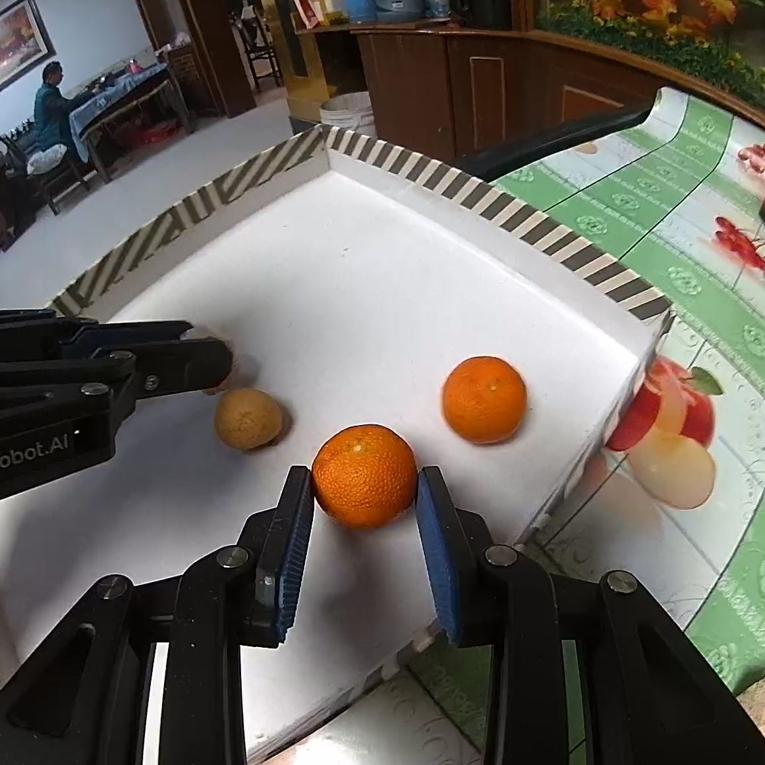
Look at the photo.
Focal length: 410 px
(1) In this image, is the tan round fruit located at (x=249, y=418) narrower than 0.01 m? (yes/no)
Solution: no
